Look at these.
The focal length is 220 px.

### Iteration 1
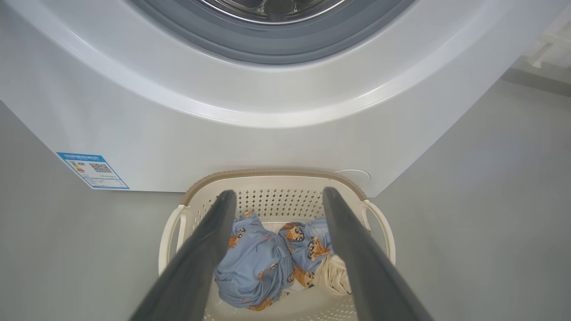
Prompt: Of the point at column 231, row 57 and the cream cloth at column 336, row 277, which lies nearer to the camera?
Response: point at column 231, row 57


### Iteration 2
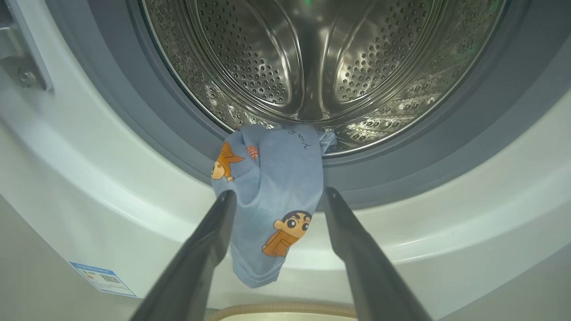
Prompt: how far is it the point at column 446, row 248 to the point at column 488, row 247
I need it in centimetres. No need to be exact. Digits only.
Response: 4

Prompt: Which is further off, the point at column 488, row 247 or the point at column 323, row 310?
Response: point at column 323, row 310

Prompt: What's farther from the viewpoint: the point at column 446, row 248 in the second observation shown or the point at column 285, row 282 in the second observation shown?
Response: point at column 285, row 282 in the second observation shown

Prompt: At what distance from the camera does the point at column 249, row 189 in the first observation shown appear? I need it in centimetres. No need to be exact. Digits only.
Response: 37


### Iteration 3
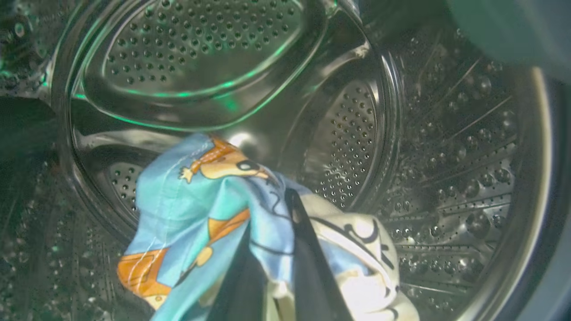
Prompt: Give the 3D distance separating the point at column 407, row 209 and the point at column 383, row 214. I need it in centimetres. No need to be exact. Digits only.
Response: 4

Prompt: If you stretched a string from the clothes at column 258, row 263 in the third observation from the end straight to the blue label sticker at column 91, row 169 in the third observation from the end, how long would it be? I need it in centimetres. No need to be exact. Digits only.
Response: 29

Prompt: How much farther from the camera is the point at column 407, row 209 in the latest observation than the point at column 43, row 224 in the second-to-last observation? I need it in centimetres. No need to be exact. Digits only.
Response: 10


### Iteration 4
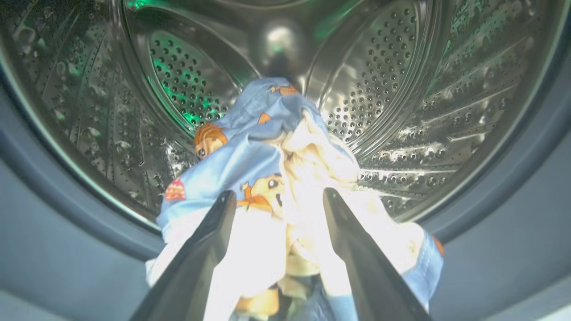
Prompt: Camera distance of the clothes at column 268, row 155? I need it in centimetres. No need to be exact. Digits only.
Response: 14

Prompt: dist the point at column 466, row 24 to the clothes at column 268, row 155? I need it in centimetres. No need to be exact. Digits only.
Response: 33

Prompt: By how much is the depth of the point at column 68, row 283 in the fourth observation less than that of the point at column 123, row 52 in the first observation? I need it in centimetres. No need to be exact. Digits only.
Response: 10

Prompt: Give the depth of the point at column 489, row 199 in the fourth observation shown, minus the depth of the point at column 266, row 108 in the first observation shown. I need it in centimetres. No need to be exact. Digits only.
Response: -13

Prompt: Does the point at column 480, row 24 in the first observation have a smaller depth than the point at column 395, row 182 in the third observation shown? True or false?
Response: True

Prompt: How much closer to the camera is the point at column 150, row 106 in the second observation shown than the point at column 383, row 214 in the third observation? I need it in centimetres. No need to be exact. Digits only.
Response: 20

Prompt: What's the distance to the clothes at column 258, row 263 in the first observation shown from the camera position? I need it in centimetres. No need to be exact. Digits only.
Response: 32

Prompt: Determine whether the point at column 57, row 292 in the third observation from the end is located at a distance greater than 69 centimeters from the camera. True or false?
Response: False

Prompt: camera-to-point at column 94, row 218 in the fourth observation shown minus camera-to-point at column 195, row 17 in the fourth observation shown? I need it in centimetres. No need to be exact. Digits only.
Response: -17

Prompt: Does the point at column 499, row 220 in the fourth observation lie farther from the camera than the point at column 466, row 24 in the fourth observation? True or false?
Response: False

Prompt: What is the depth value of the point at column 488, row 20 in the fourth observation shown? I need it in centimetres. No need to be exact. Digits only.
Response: 25

